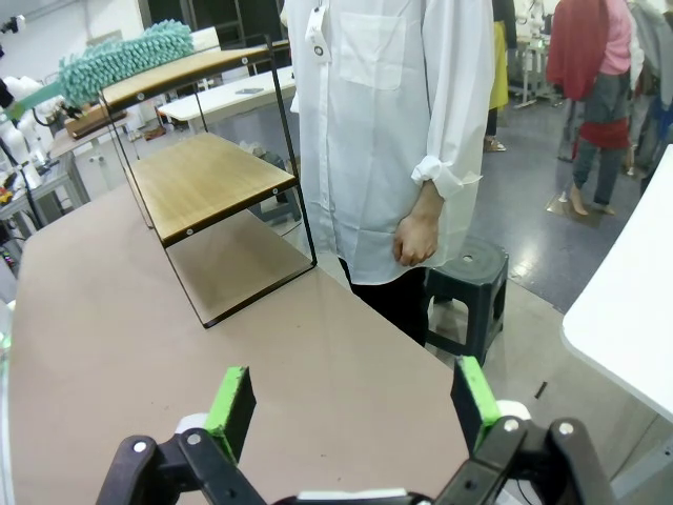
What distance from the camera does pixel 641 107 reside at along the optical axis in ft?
6.785

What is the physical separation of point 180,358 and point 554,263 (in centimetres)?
188.4

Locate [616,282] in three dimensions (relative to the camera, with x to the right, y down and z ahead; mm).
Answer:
(443, 32, 487)

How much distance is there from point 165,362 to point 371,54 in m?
0.578

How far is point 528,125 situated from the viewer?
330.2 centimetres

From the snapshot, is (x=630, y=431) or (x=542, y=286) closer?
(x=630, y=431)

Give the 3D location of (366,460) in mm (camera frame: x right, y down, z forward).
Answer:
(30, 206, 357)

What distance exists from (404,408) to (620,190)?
2.795 meters

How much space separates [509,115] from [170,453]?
4287mm

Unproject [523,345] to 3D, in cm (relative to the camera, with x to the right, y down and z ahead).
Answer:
(74.8, 33.5, 137.7)

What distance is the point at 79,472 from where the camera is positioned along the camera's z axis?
351 mm

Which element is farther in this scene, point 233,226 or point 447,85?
point 233,226

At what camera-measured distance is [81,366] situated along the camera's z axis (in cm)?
49.5

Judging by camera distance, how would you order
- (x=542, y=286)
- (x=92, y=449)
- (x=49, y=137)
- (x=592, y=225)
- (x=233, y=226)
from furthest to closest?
(x=49, y=137)
(x=592, y=225)
(x=542, y=286)
(x=233, y=226)
(x=92, y=449)

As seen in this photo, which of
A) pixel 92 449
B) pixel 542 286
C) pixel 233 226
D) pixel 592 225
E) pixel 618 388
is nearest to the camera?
pixel 92 449

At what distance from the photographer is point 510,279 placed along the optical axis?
1741mm

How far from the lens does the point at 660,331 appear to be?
1.304 ft

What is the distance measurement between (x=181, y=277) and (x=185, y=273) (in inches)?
0.44

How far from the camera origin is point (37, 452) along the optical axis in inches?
14.48

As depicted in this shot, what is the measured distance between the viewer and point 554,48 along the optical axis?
1.631 meters

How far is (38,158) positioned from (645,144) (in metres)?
4.398

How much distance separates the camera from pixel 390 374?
440 millimetres
